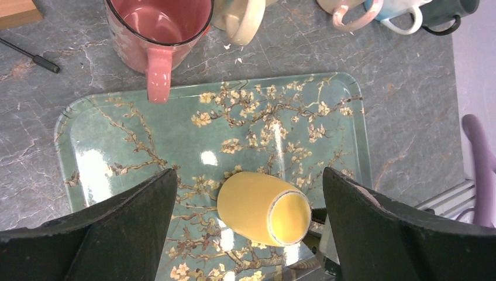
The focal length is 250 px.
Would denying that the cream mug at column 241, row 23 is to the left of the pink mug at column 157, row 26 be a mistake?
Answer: no
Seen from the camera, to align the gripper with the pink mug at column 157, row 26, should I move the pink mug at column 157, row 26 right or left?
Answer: right
